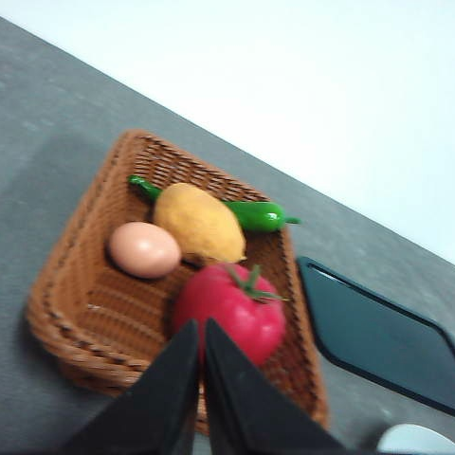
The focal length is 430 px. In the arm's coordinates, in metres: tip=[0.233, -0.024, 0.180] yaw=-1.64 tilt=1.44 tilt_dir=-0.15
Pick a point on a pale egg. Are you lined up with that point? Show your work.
Pale egg: at (145, 250)
Going straight down, the gripper lands: below the picture
Offset right in the picture: about 0.006 m
Offset up in the picture: about 0.188 m
Picture right, in the arm's axes = (cos(yaw), sin(yaw)) = (cos(-1.64), sin(-1.64)) = (-0.069, -0.998)
Picture up, in the arm's axes = (-sin(yaw), cos(yaw)) = (0.998, -0.069)
Move = offset right * picture right + offset up * picture up = 0.006 * (-0.069, -0.998) + 0.188 * (0.998, -0.069) = (0.187, -0.019) m
Target = tip + move = (0.233, -0.024) + (0.187, -0.019) = (0.420, -0.043) m
Length of the move = sqrt(0.187^2 + (-0.019)^2) = 0.188 m
Lined up (within 0.02 m)? 0.188 >= 0.02, so no
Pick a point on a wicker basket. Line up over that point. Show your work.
Wicker basket: at (72, 327)
Going straight down, the gripper lands: below the picture
Offset right in the picture: about -0.027 m
Offset up in the picture: about 0.073 m
Picture right, in the arm's axes = (cos(yaw), sin(yaw)) = (cos(-1.64), sin(-1.64)) = (-0.069, -0.998)
Picture up, in the arm's axes = (-sin(yaw), cos(yaw)) = (0.998, -0.069)
Move = offset right * picture right + offset up * picture up = -0.027 * (-0.069, -0.998) + 0.073 * (0.998, -0.069) = (0.075, 0.022) m
Target = tip + move = (0.233, -0.024) + (0.075, 0.022) = (0.308, -0.002) m
Length of the move = sqrt(0.075^2 + 0.022^2) = 0.078 m
Lined up to begin with (within 0.02 m)? 0.078 >= 0.02, so no
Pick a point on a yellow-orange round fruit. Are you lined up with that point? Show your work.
Yellow-orange round fruit: at (199, 223)
Going straight down, the gripper lands: below the picture
Offset right in the picture: about 0.041 m
Offset up in the picture: about 0.230 m
Picture right, in the arm's axes = (cos(yaw), sin(yaw)) = (cos(-1.64), sin(-1.64)) = (-0.069, -0.998)
Picture up, in the arm's axes = (-sin(yaw), cos(yaw)) = (0.998, -0.069)
Move = offset right * picture right + offset up * picture up = 0.041 * (-0.069, -0.998) + 0.230 * (0.998, -0.069) = (0.227, -0.057) m
Target = tip + move = (0.233, -0.024) + (0.227, -0.057) = (0.460, -0.081) m
Length of the move = sqrt(0.227^2 + (-0.057)^2) = 0.234 m
Lined up (within 0.02 m)? 0.234 >= 0.02, so no
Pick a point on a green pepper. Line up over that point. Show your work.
Green pepper: at (256, 215)
Going straight down, the gripper lands: below the picture
Offset right in the picture: about 0.103 m
Offset up in the picture: about 0.290 m
Picture right, in the arm's axes = (cos(yaw), sin(yaw)) = (cos(-1.64), sin(-1.64)) = (-0.069, -0.998)
Picture up, in the arm's axes = (-sin(yaw), cos(yaw)) = (0.998, -0.069)
Move = offset right * picture right + offset up * picture up = 0.103 * (-0.069, -0.998) + 0.290 * (0.998, -0.069) = (0.282, -0.123) m
Target = tip + move = (0.233, -0.024) + (0.282, -0.123) = (0.515, -0.147) m
Length of the move = sqrt(0.282^2 + (-0.123)^2) = 0.308 m
Lined up to begin with (within 0.02 m)? 0.308 >= 0.02, so no
